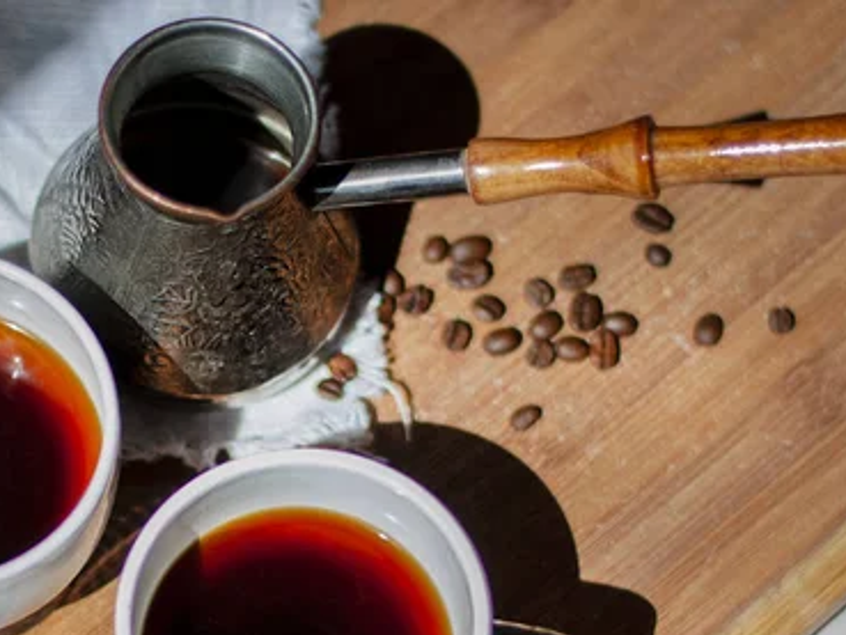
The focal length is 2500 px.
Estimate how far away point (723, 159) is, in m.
0.566
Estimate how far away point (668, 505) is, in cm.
65.3
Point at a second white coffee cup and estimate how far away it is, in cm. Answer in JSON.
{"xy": [450, 569], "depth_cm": 59.3}
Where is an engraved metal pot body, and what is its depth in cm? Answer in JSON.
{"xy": [191, 251], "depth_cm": 58.4}
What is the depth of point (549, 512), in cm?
65.1
